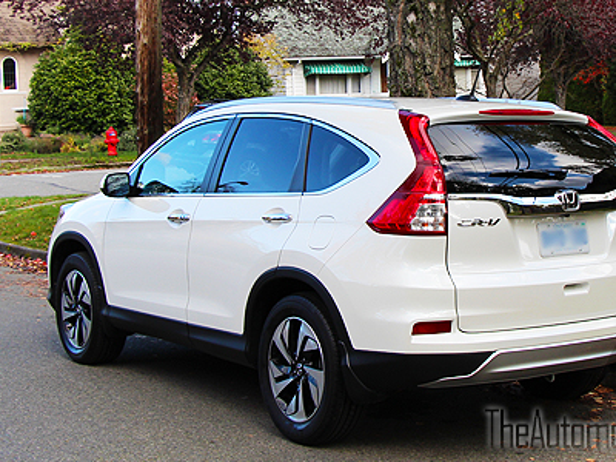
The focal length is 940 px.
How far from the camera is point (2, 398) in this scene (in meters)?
5.99

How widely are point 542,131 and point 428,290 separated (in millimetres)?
1198

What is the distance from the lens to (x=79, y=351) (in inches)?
271

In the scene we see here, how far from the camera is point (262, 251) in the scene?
498cm

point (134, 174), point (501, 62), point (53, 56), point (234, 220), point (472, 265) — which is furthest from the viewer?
point (53, 56)

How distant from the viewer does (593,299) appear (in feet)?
15.0

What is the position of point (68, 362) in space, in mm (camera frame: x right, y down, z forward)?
(-1740, 959, 6973)

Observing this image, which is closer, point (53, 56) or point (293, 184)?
point (293, 184)

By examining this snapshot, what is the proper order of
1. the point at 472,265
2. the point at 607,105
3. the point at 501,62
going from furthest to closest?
1. the point at 607,105
2. the point at 501,62
3. the point at 472,265

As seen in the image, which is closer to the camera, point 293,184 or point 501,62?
point 293,184

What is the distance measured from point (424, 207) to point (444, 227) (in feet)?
0.43

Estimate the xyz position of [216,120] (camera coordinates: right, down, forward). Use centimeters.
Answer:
(-57, -68, 588)

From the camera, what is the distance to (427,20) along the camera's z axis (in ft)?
34.3

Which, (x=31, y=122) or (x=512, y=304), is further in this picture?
(x=31, y=122)

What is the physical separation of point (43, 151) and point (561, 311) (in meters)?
31.5

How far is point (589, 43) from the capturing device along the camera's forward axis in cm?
2646

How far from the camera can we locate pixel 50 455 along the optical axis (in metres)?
4.89

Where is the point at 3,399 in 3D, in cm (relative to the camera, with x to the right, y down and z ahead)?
(-188, 104, 594)

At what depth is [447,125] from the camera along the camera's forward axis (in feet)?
15.1

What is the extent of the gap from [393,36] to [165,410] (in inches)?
244

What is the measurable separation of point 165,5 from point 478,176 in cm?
2359

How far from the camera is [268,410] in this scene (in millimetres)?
5113

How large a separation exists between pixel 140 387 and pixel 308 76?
44.1 m
